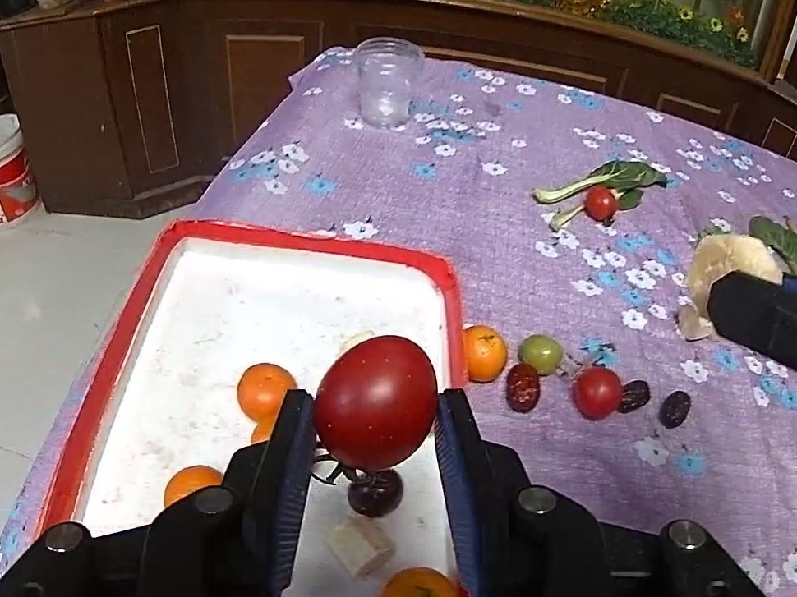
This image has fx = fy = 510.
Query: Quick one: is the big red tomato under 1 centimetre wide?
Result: Nope
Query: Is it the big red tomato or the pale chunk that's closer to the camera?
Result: In the depth comparison of the big red tomato and the pale chunk, the closer one is the big red tomato.
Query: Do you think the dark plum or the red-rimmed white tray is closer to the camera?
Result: Depth-wise, of the dark plum and the red-rimmed white tray, the nearer is the dark plum.
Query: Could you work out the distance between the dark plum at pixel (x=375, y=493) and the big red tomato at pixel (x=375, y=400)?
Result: As the crow flies, the dark plum to the big red tomato is 14.7 centimetres.
